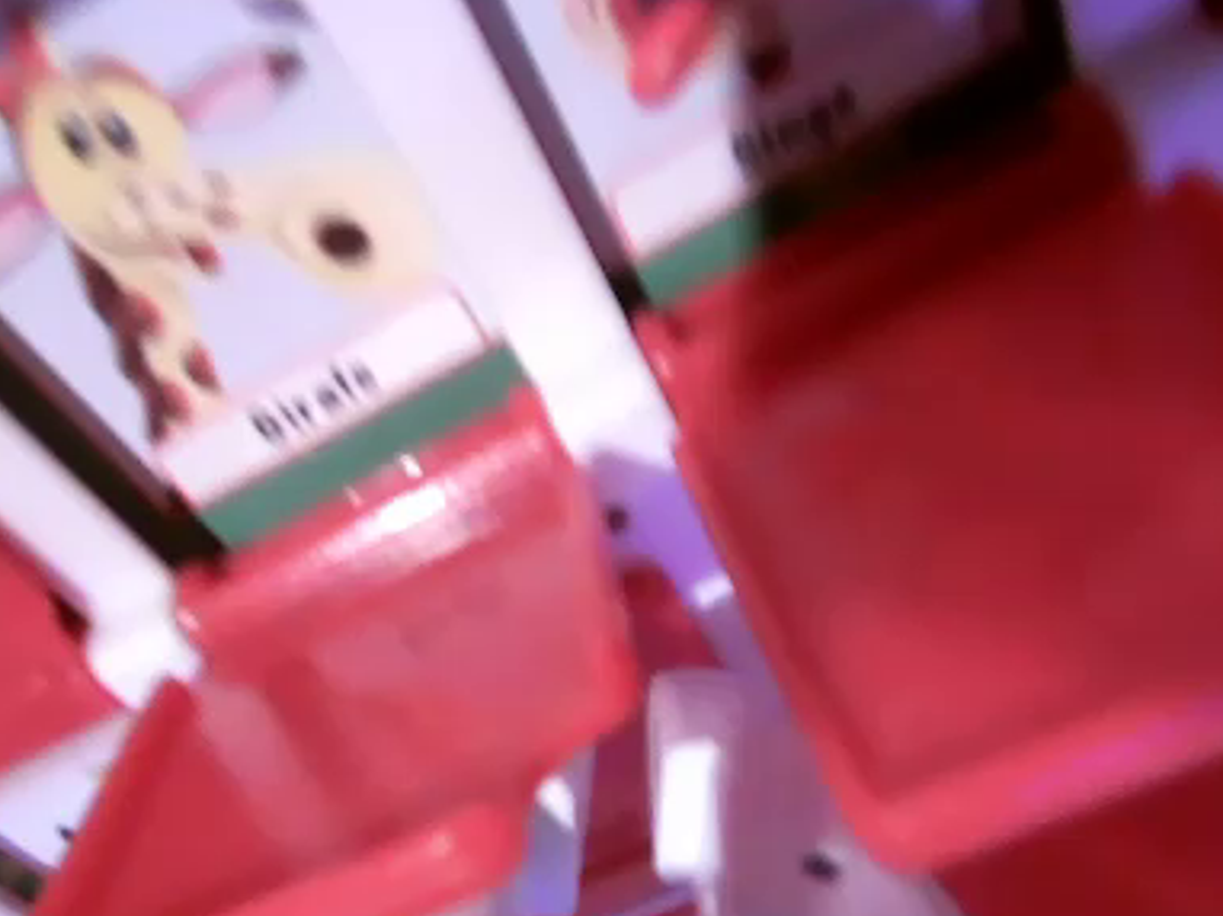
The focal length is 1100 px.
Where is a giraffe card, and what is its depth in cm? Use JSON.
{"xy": [142, 164], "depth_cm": 5.7}
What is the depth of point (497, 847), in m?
0.041
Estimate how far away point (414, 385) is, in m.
0.067
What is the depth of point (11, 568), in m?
0.064
